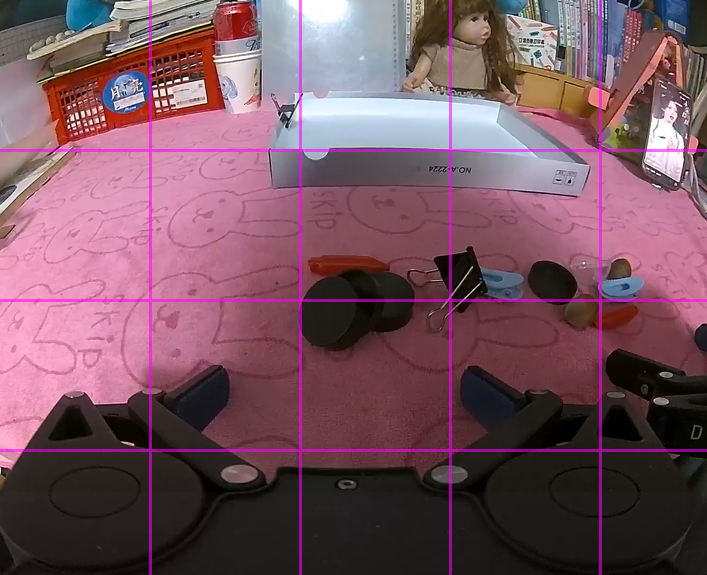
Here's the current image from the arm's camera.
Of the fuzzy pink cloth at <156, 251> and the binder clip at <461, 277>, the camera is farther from the fuzzy pink cloth.
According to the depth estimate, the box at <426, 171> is 277 millimetres from the camera.
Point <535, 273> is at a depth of 202 millimetres.
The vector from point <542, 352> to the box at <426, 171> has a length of 174 millimetres.
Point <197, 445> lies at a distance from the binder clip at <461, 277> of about 142 millimetres.
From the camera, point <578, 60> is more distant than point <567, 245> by 262 millimetres.
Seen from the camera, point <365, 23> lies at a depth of 439 millimetres.
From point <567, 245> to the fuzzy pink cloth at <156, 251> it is 301 millimetres.
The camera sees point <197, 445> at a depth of 67 millimetres.
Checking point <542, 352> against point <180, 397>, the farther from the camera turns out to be point <542, 352>.
